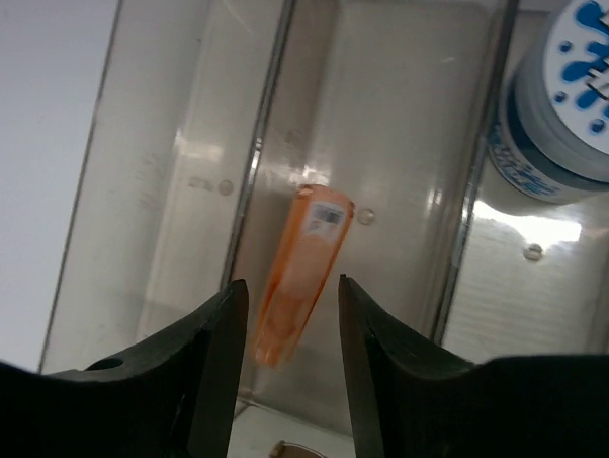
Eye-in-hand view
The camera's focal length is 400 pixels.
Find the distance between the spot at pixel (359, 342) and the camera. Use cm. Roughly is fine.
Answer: Roughly 9 centimeters from the viewpoint.
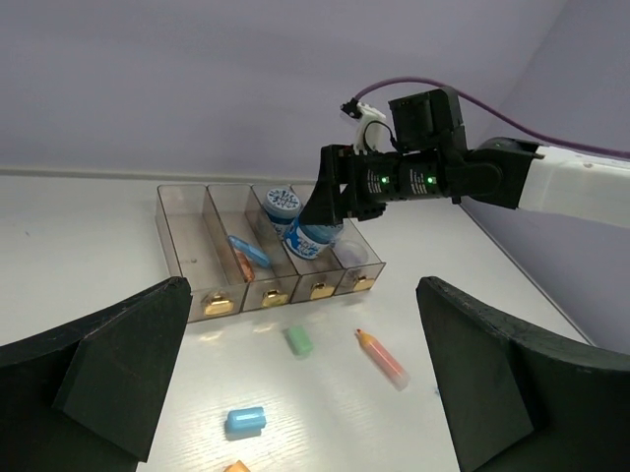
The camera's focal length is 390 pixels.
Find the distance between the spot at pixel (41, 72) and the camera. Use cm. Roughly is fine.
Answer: Roughly 57 centimeters from the viewpoint.
